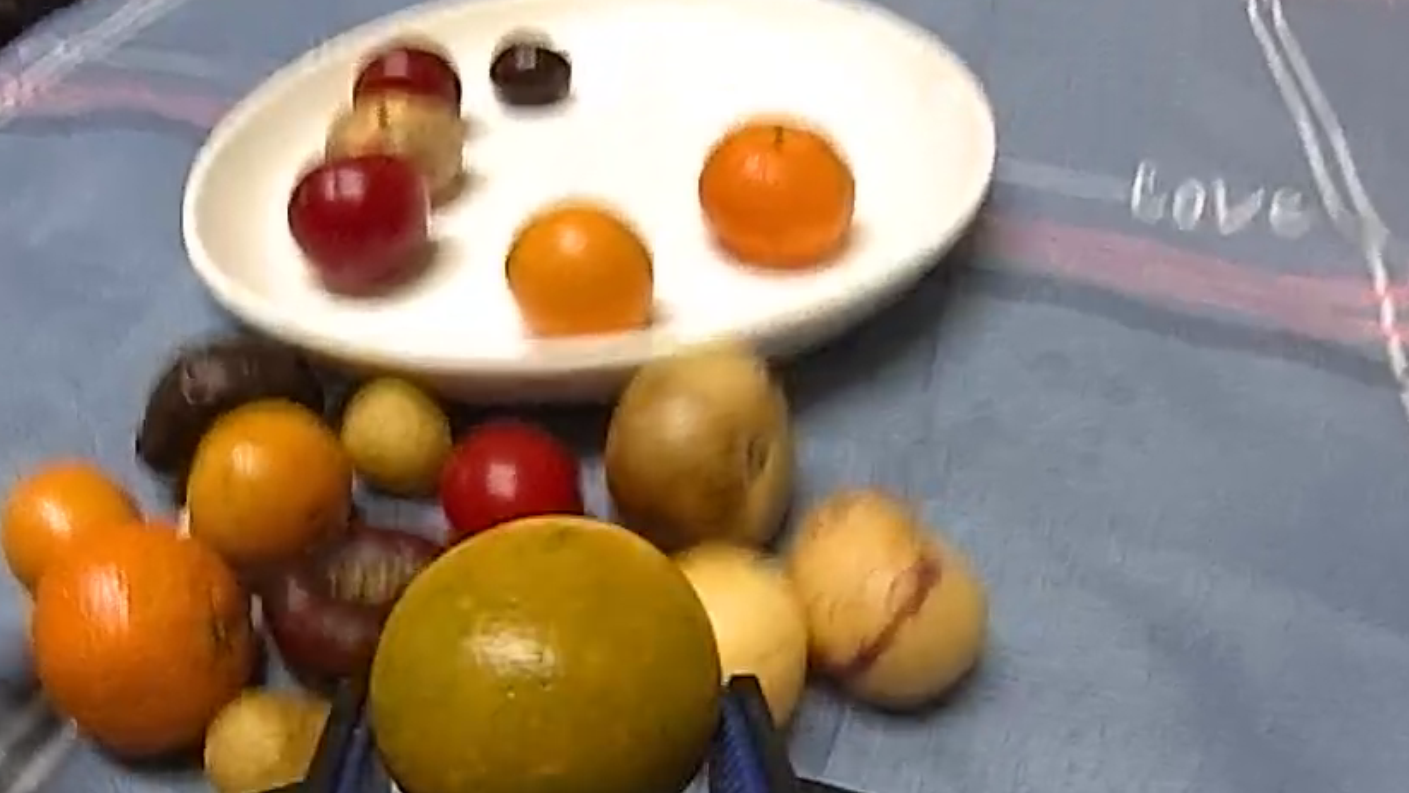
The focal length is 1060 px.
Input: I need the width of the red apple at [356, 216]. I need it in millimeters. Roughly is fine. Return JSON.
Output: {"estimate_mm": 39}
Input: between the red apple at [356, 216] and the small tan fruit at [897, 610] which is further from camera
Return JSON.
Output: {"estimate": "red apple"}
